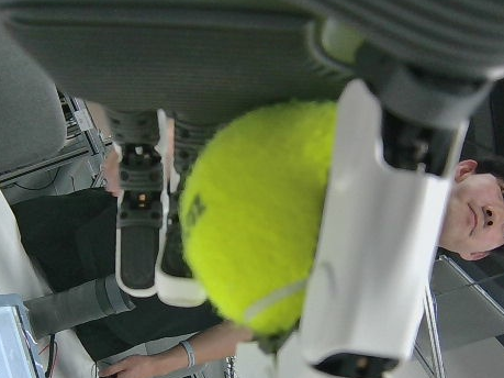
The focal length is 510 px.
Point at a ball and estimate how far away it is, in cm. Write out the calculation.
Position in the image: (252, 201)
Endpoints: (232, 319), (268, 107)
Size in the image = sqrt((268 - 232)^2 + (319 - 107)^2) = 215 px
True size: about 4.8 cm
Distance = focal length * true size / size in the image = 510 * 4.8 / 215 = 11.4 cm
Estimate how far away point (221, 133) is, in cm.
11.0
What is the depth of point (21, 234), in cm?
116.8
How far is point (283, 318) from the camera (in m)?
0.112
